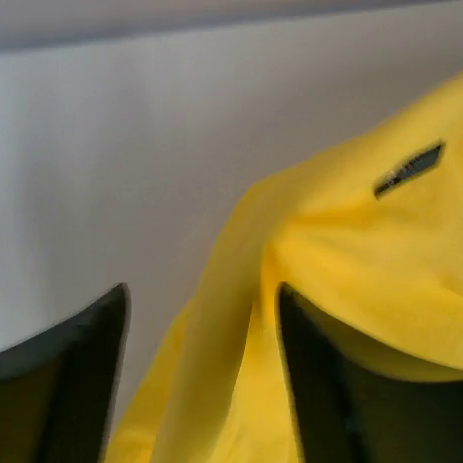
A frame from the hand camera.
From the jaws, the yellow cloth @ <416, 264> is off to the right as seen in the photo.
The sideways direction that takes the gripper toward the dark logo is right.
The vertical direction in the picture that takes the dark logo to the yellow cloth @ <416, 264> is down.
